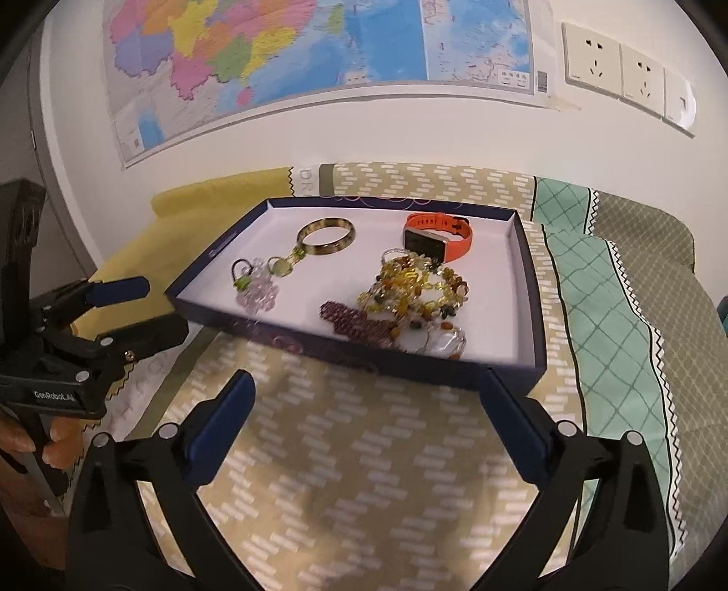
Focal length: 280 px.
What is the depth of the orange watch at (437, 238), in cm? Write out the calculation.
Real span ≈ 6.2 cm
Edge pixels: (403, 230), (470, 246)
Apparent span = sqrt((470 - 403)^2 + (246 - 230)^2) = 69 px
Depth = focal length * real span / apparent span = 280 * 6.2 / 69 = 25.2 cm
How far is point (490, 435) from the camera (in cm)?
12.8
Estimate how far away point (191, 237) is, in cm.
36.6
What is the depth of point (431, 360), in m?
0.141
